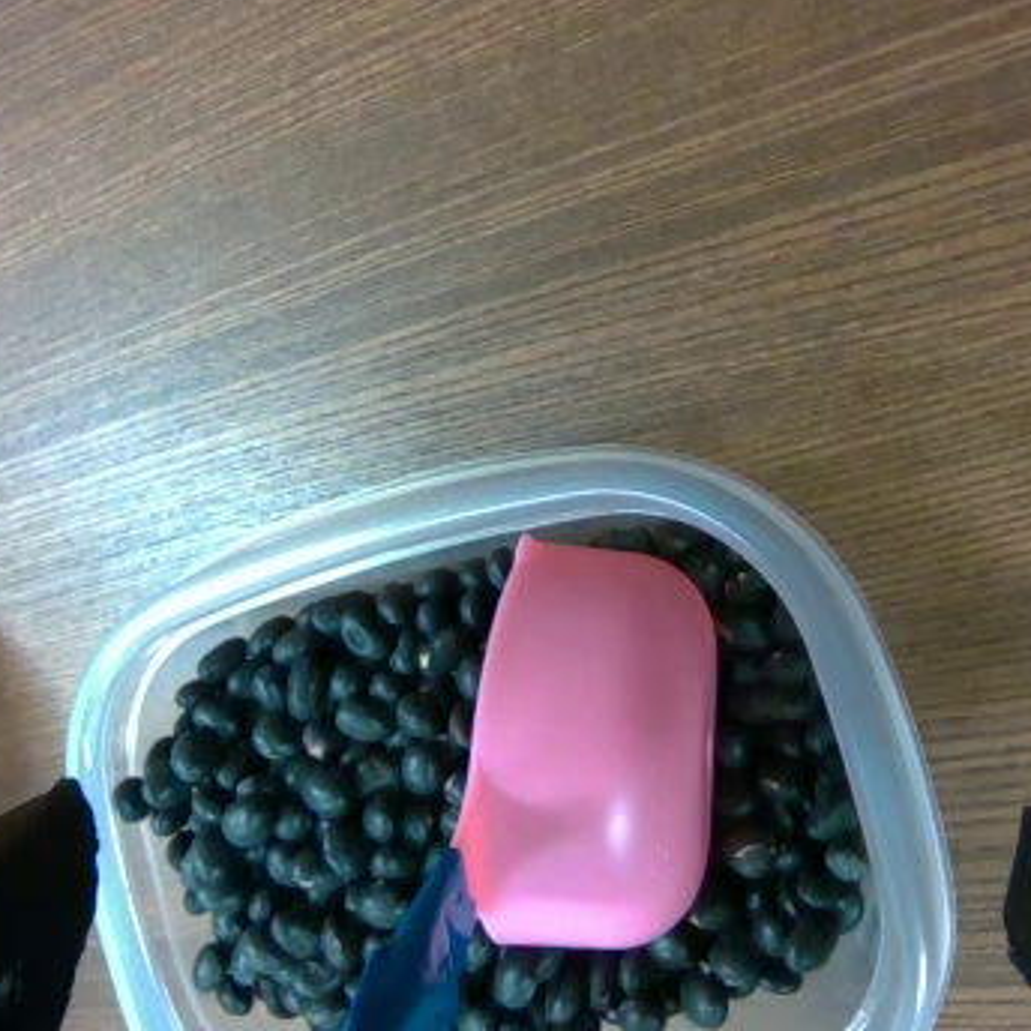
- I'm curious how long the pink scoop is. Use cm. Leave out the unit.
= 6.7
- Grasp planning: width of the pink scoop, in cm? Leave out the unit.
= 4.1
- Give me the depth of the bowl at pixel (394, 531). Use cm. Leave out the unit.
= 17.0
